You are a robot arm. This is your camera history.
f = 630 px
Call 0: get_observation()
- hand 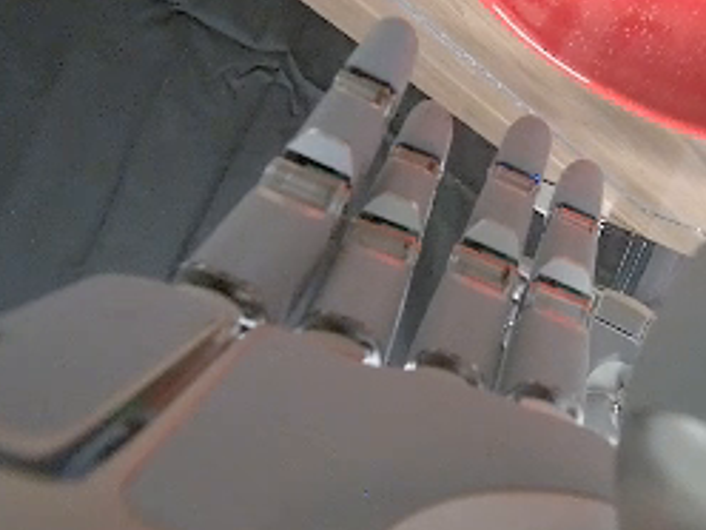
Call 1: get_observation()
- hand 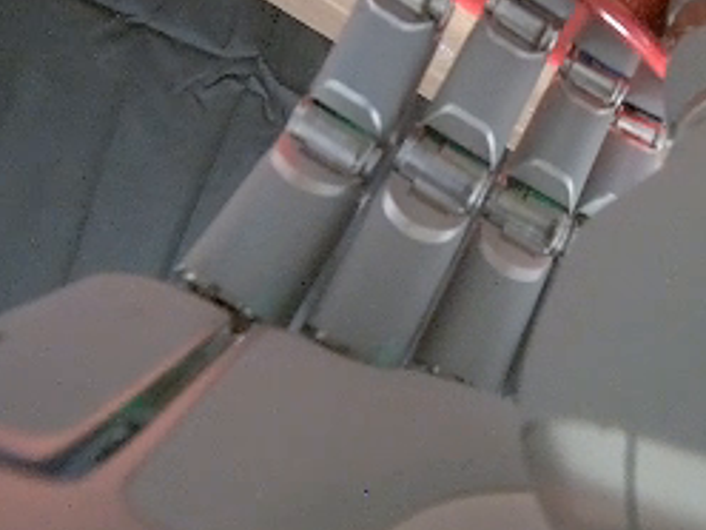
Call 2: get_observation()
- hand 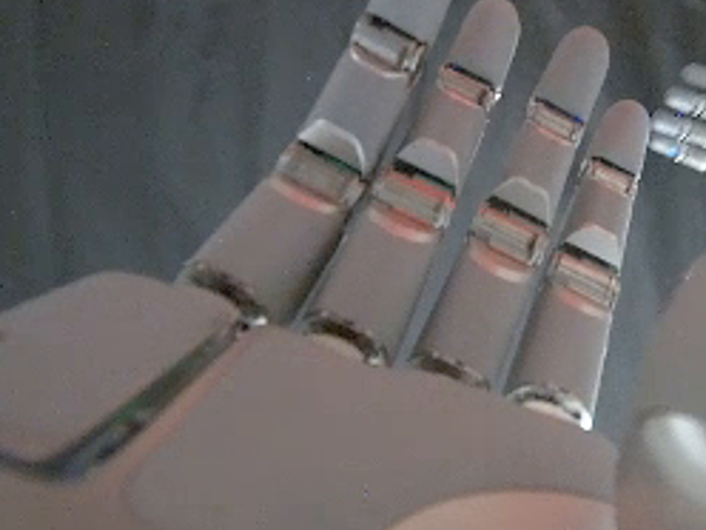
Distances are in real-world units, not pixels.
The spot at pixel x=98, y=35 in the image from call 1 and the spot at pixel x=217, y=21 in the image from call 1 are 113 millimetres apart.
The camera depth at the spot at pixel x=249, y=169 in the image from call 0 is 831 millimetres.
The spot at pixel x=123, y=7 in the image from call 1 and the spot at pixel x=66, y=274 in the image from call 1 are 261 millimetres apart.
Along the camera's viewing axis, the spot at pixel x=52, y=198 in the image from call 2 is 775 millimetres out.
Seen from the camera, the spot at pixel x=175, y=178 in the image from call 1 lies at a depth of 768 millimetres.
